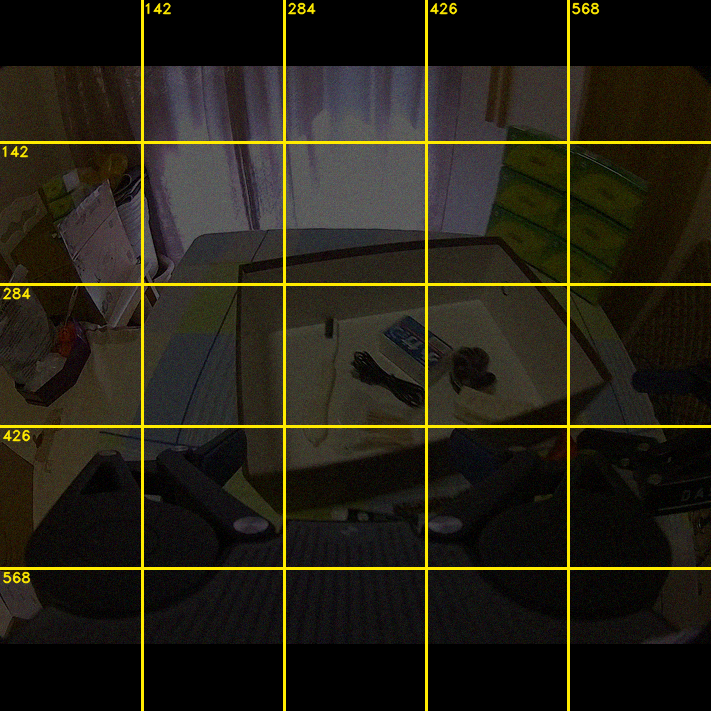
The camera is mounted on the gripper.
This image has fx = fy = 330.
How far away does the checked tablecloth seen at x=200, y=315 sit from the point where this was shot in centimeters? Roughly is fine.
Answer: 46 cm
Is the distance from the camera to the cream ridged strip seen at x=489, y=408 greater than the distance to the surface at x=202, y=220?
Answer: no
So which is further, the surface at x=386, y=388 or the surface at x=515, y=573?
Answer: the surface at x=386, y=388
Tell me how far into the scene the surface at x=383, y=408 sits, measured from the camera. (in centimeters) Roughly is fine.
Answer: 35 cm
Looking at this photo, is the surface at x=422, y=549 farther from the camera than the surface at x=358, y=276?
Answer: no
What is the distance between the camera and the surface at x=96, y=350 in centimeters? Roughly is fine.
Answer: 78 cm
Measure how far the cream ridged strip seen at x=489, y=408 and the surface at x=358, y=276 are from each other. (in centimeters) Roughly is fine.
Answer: 22 cm
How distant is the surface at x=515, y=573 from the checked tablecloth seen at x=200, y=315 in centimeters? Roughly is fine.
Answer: 50 cm
